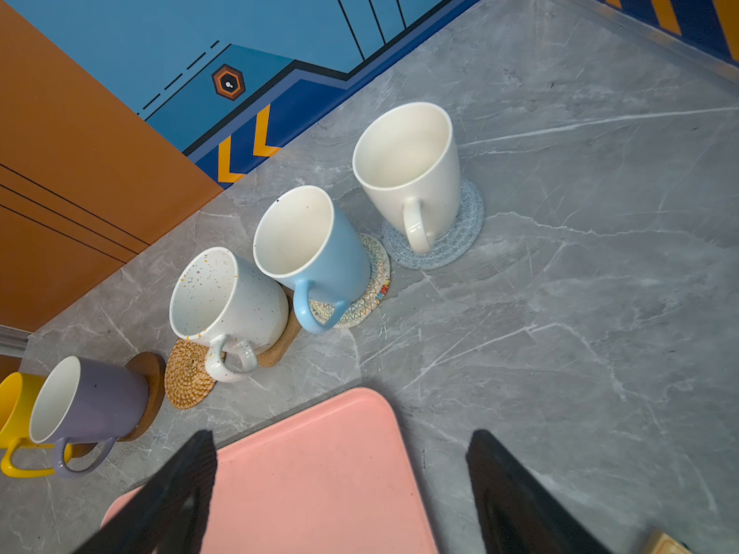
Input: What is the distance between the camera and pixel <293, 427>? Report lengths in inches.
Output: 12.1
Input: What is the distance between the camera and pixel <143, 275>? Report lengths in inches.
Output: 21.2
Input: What is the distance between the camera and pixel <25, 286>? Report lengths in inches.
Output: 22.8
Input: What is the distance between the camera and pixel <448, 358>? Report lengths in inches.
Output: 11.0
Input: What is the distance between the camera and pixel <708, 164>? Report lengths in inches.
Output: 10.2
Input: What is the distance between the camera and pixel <651, 167>? Report lengths in inches.
Output: 10.8
Input: Based on this photo, what's the distance between pixel <557, 493> and pixel <651, 167>? Report lengths in inches.
Output: 9.8
